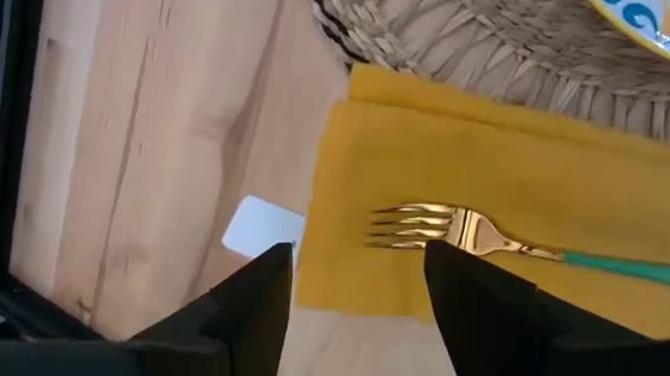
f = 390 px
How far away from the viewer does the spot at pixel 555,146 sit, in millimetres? The depth is 172 mm.
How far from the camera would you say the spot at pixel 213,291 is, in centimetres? Roughly 7.3 cm from the viewpoint.
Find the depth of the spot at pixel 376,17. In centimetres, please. It's 19.9 cm away.
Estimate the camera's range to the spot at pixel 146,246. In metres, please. The camera is 0.281 m from the spot at pixel 146,246.
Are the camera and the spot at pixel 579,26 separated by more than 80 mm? Yes.
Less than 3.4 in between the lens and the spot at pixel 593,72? No.
